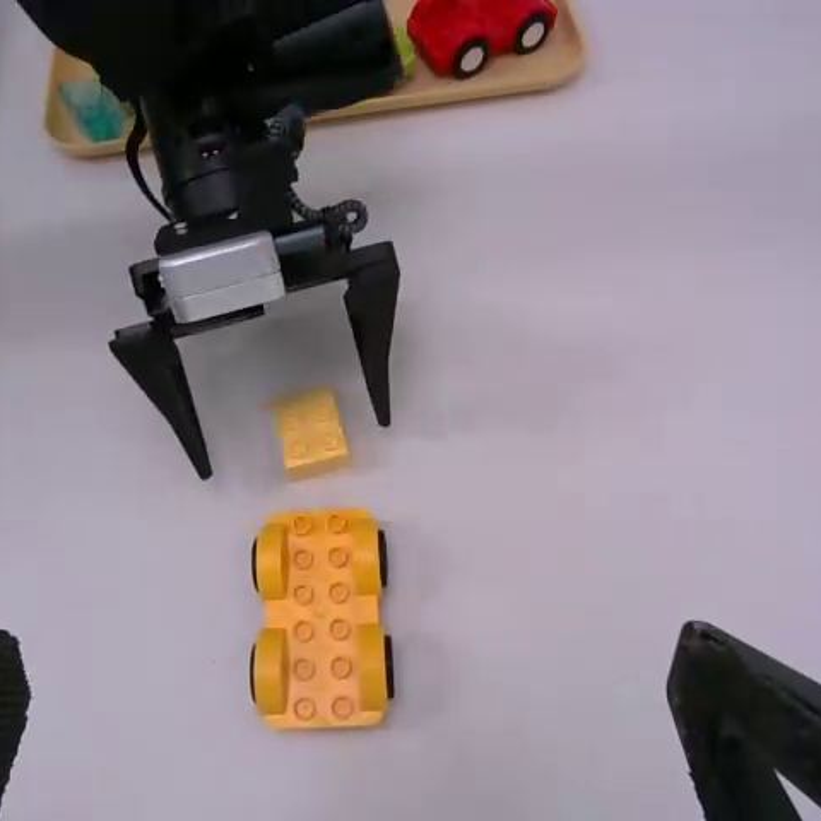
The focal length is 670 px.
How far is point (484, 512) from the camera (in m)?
0.33
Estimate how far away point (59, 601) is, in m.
0.33
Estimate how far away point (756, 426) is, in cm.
33.7
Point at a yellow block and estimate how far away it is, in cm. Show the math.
Pixel: (310, 423)
Edges: (300, 393), (320, 473)
Span in the image = √((320 - 300)² + (473 - 393)²) = 82 px
Physical span ≈ 4.3 cm
Distance from the camera = focal length · physical span / span in the image = 670 · 4.3 / 82 = 35.1 cm
